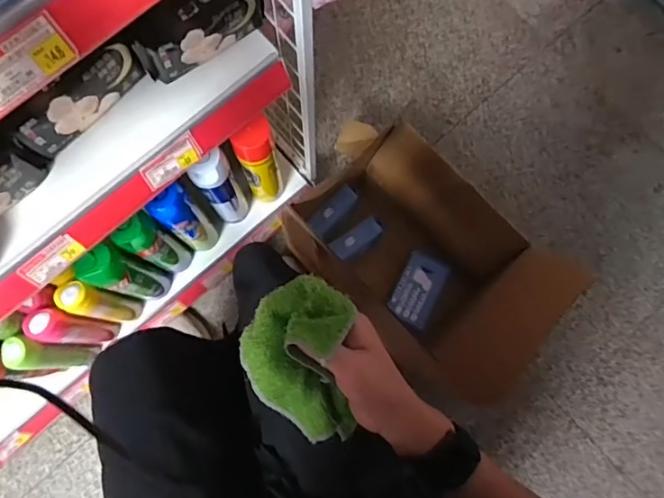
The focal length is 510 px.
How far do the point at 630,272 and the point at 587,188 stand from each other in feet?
0.656

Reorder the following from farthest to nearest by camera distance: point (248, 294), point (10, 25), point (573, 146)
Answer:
point (573, 146)
point (248, 294)
point (10, 25)

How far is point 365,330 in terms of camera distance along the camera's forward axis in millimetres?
421

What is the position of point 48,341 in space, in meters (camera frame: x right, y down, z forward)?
(-0.411, 0.134, 0.720)

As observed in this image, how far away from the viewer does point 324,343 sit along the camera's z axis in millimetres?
400

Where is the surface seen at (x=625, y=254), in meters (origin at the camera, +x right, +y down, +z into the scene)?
(0.633, 0.012, 1.112)

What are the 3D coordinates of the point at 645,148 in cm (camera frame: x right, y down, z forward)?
(67.9, -21.9, 111.6)

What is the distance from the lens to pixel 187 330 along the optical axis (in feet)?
3.297

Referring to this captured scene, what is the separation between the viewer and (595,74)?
1.173 meters

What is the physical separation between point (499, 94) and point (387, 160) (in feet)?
1.161

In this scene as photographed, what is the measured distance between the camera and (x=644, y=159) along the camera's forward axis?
3.628ft

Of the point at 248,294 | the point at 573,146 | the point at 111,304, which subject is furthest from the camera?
the point at 573,146

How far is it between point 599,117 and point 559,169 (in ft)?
0.487

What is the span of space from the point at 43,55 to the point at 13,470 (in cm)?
93.6

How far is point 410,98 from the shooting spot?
1.164 m

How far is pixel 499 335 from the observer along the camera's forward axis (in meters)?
1.034

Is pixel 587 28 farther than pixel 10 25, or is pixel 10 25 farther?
pixel 587 28

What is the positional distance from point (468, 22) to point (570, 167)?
41.6cm

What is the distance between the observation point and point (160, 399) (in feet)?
1.835

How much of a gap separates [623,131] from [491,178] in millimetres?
305

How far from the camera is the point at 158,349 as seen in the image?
23.19 inches

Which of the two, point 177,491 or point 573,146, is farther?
point 573,146

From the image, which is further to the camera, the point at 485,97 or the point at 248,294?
the point at 485,97
